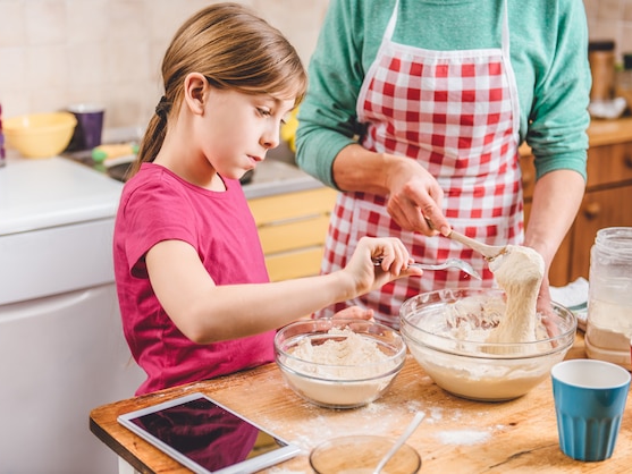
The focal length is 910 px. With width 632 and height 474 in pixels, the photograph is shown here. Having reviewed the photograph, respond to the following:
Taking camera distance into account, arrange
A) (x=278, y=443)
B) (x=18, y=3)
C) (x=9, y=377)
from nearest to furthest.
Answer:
(x=278, y=443) → (x=9, y=377) → (x=18, y=3)

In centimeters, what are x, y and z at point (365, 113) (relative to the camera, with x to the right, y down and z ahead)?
(9, -23, 173)

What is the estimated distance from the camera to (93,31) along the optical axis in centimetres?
282

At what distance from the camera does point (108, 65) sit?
2.88m

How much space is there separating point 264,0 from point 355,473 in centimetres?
233

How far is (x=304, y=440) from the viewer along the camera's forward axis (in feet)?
3.74

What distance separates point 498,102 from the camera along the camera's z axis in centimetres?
165

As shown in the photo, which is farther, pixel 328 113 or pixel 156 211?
pixel 328 113

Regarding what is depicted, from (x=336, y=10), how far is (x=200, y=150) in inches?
18.4

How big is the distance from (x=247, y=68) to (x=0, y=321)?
115 centimetres

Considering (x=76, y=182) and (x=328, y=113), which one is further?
(x=76, y=182)

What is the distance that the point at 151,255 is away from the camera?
1219 mm

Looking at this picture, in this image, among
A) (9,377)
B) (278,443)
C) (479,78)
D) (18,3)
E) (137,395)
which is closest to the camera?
(278,443)

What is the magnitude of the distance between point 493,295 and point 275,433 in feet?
1.54

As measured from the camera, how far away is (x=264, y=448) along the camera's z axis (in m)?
1.10

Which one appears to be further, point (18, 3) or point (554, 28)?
point (18, 3)

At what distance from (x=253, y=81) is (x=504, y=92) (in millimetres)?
537

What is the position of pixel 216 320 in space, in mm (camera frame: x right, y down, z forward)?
(-127, 106, 1164)

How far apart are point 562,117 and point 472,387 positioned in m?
0.67

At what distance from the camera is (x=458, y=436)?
3.80 ft

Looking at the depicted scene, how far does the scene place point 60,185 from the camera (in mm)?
2403

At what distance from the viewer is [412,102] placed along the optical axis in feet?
5.42

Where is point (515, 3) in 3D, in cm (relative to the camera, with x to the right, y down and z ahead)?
(35, -41, 162)
